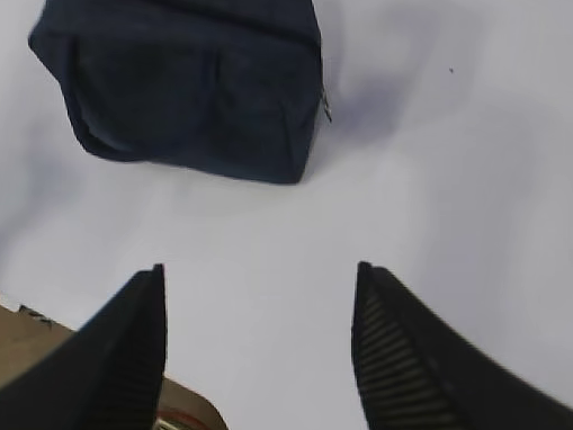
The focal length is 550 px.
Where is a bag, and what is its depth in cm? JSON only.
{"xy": [178, 45], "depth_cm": 40.3}
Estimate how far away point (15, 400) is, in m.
0.072
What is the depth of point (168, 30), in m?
0.403
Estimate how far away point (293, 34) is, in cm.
41.8
